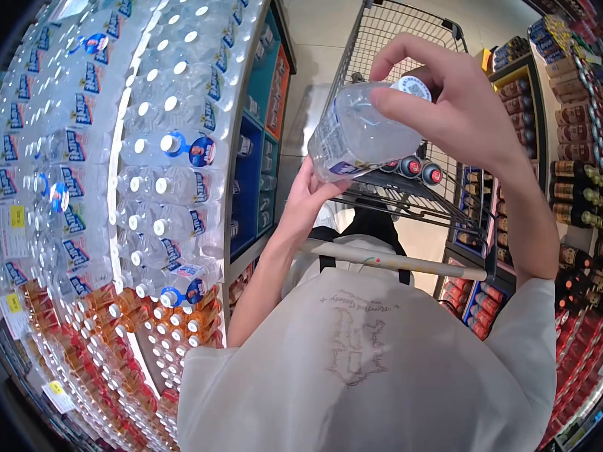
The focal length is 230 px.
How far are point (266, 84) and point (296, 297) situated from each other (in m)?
0.880

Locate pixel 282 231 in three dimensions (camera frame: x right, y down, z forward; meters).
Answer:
(-0.028, 0.008, 0.340)

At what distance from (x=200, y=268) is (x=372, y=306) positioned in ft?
1.408

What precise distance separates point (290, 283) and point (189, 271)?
0.253 metres

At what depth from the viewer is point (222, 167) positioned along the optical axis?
56.8cm

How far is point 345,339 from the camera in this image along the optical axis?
0.243 metres

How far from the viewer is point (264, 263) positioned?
0.359 meters

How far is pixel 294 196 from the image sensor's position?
0.334 metres

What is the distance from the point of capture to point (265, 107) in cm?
89.3

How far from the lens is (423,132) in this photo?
5.08 inches

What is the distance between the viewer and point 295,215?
322 millimetres

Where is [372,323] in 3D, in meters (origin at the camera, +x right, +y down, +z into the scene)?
(0.089, 0.125, 0.267)

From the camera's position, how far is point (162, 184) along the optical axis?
375 millimetres

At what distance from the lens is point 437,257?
4.296ft

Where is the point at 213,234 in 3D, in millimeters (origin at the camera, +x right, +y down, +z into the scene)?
(-248, 24, 622)

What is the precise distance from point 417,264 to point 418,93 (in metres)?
0.355
